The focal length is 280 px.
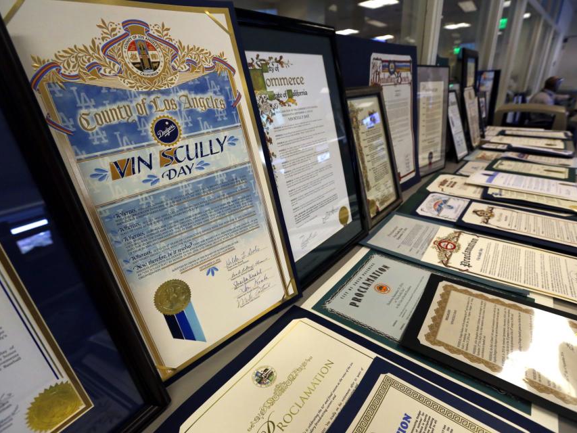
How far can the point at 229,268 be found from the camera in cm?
47

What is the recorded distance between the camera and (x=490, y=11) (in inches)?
83.4

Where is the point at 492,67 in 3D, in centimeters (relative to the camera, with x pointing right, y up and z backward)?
(193, 141, -264)

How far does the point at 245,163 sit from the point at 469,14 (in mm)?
2670

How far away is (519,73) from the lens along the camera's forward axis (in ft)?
14.1

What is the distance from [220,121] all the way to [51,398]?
0.41m

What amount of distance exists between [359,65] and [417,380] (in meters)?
0.84

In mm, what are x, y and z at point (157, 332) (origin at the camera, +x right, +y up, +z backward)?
(-187, -166, -404)

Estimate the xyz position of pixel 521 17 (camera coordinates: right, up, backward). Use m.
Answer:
(2.29, 1.96, -2.74)

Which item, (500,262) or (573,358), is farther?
(500,262)

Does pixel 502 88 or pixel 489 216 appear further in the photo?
pixel 502 88

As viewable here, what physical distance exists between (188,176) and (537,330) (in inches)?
24.7

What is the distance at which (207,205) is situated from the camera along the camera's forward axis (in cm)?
44

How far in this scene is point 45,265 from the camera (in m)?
0.30

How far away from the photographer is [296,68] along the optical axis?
60 cm

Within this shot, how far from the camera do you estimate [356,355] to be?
18.1 inches

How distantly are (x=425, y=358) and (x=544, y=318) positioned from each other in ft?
0.79

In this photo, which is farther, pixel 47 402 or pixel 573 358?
pixel 573 358

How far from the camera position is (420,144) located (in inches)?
48.1

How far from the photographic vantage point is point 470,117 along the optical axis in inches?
65.5

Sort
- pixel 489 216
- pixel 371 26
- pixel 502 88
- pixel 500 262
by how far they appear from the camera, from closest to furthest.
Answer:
pixel 500 262, pixel 489 216, pixel 371 26, pixel 502 88

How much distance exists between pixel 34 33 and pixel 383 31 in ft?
5.21

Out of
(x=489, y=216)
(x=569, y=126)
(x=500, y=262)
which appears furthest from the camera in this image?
(x=569, y=126)
